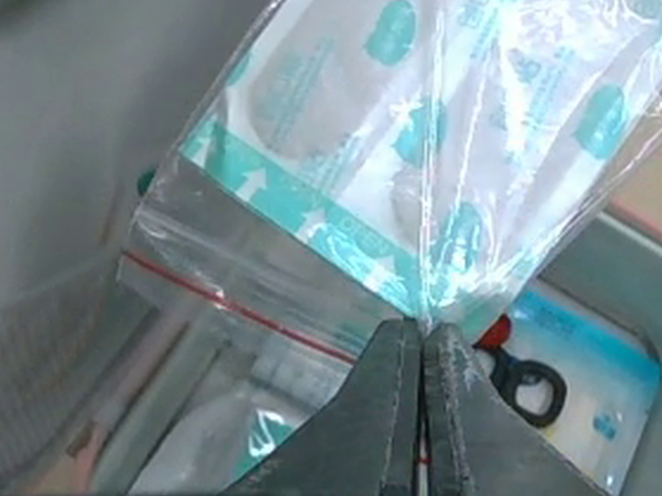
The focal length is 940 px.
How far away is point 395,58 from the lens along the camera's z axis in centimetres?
15.0

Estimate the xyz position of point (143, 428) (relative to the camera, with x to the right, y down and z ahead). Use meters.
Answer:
(-0.076, 0.074, 0.393)

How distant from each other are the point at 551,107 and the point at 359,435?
0.237 ft

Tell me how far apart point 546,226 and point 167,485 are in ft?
1.016

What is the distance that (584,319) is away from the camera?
0.486m

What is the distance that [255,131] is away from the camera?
150 millimetres

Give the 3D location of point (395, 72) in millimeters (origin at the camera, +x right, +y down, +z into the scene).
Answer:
(10, -28, 149)

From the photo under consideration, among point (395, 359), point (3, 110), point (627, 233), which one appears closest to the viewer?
point (395, 359)

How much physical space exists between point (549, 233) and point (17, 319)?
0.459 ft

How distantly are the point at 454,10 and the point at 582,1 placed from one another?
0.021m

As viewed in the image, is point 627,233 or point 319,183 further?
point 627,233

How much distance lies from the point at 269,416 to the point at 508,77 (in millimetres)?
307

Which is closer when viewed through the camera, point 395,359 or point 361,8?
point 395,359

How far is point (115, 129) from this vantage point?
213 millimetres

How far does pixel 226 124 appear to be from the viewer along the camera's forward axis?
15.1cm

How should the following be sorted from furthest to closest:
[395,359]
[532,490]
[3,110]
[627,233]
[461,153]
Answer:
[627,233], [3,110], [461,153], [395,359], [532,490]

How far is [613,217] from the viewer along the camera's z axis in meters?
0.435

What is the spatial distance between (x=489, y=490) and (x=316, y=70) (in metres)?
0.089

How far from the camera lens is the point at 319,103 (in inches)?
5.89

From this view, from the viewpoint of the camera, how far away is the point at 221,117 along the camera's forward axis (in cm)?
15.1

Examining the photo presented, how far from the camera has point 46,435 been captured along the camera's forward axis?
328mm

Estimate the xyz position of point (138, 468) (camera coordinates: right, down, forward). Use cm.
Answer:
(-8.0, 9.3, 40.8)

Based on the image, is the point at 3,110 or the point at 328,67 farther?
the point at 3,110
